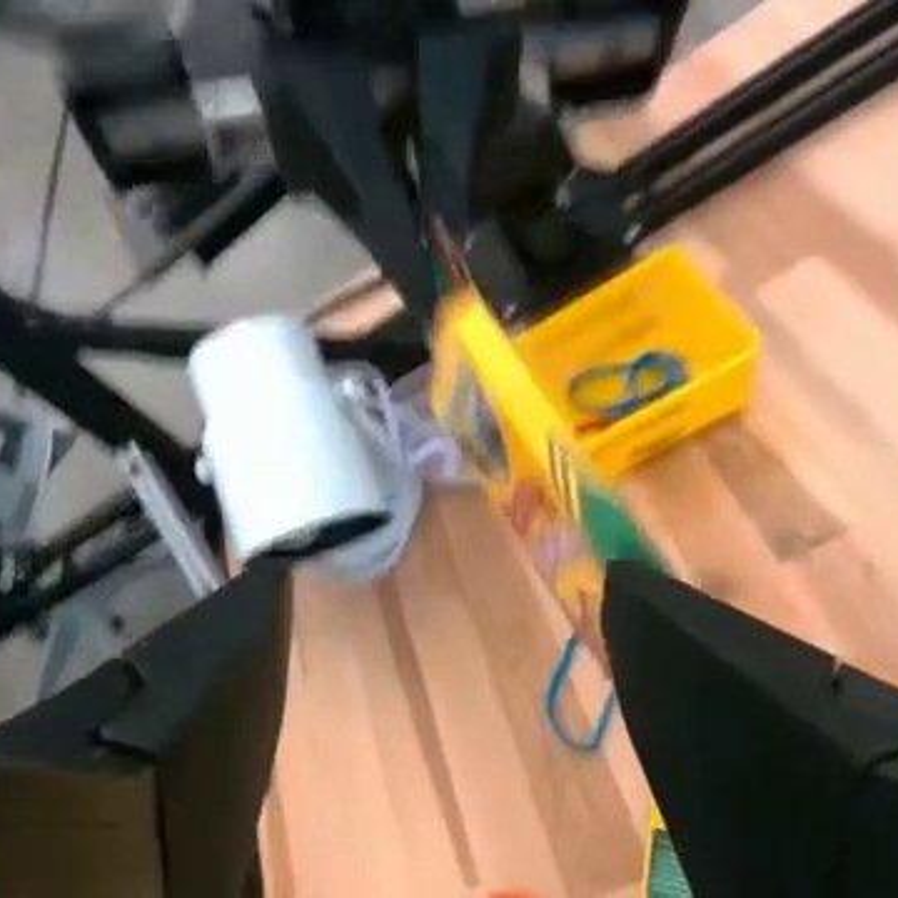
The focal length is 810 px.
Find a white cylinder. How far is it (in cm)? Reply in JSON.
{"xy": [290, 470], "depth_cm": 50.6}
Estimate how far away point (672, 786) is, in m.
0.09
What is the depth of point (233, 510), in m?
0.52
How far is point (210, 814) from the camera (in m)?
0.07
